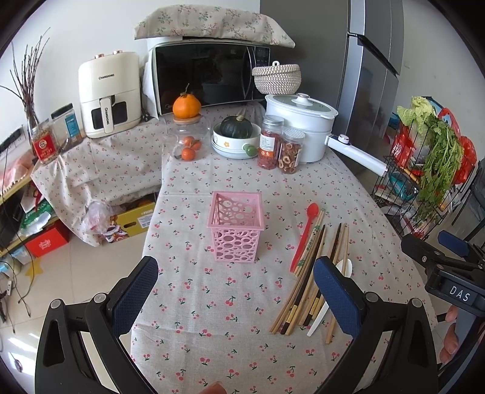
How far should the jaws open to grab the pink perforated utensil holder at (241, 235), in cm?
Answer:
7.6 centimetres
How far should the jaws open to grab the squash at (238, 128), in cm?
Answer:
9.8 centimetres
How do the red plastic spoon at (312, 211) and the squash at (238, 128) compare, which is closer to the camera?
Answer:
The red plastic spoon
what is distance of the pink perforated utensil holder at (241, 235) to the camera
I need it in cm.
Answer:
26.5 centimetres
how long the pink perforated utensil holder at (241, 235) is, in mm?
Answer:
120 millimetres
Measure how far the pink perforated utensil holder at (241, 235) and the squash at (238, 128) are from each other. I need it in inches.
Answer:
14.5 inches
